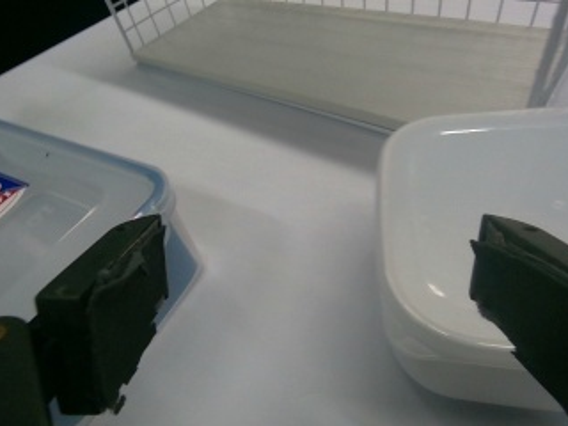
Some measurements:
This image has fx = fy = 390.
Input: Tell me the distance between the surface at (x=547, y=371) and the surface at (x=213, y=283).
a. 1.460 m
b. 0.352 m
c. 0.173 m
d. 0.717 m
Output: c
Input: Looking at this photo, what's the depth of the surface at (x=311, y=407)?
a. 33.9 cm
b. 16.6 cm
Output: b
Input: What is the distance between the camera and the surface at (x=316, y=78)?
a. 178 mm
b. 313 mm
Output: b
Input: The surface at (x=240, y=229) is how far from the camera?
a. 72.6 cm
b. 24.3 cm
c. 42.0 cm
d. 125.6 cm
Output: b
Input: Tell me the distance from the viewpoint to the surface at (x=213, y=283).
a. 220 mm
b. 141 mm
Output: a
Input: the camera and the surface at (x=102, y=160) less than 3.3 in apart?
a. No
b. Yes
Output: a
